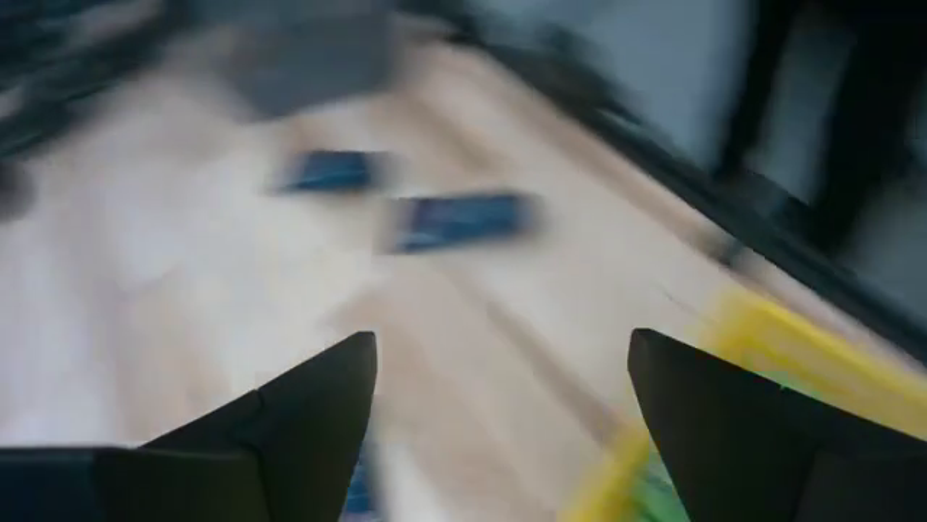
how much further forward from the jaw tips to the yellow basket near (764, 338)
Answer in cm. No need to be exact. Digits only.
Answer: 9
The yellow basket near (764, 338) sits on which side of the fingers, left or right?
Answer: right
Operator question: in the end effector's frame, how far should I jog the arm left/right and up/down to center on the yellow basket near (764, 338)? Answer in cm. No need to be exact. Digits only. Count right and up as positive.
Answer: [13, -5]
